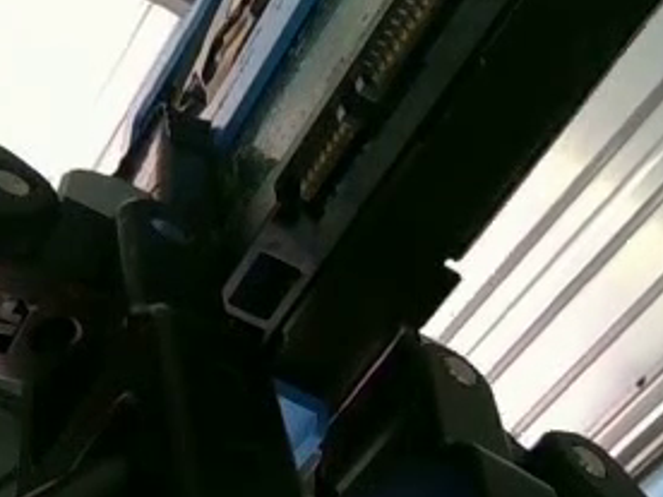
is the camera less than 9 inches away from the surface at (421, 262)
Answer:
Yes.
Camera-to-surface at (640, 90) range?
Answer:
Roughly 19.5 inches.
How far from the camera would you say the surface at (217, 358) is?
Answer:
Roughly 3.6 inches.
Is the surface at (82, 270) at less than 3 inches from the camera?
Answer:
No.
Please report the distance between the lens and the surface at (457, 85).
Answer:
Roughly 4.3 inches.
The surface at (49, 327) is how far from the camera?
Answer:
Roughly 4.3 inches.
Find the depth of the surface at (37, 306).
Answer:
Roughly 4.2 inches.
